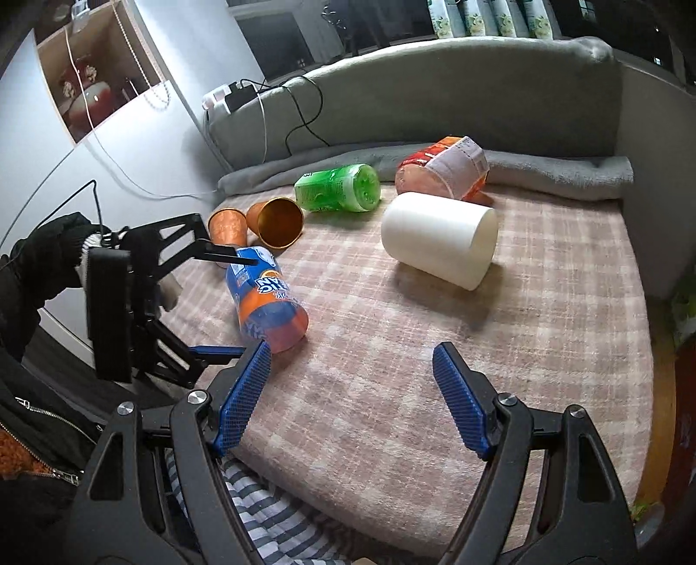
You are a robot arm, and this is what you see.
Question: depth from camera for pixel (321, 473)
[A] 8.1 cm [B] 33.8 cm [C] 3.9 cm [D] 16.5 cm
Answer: [D]

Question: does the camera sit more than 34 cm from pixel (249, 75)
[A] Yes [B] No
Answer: [A]

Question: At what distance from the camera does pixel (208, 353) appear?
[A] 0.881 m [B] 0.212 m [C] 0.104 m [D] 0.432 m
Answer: [B]

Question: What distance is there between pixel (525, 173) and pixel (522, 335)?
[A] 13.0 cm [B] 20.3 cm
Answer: [B]

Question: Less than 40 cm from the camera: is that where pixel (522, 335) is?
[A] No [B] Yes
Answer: [B]

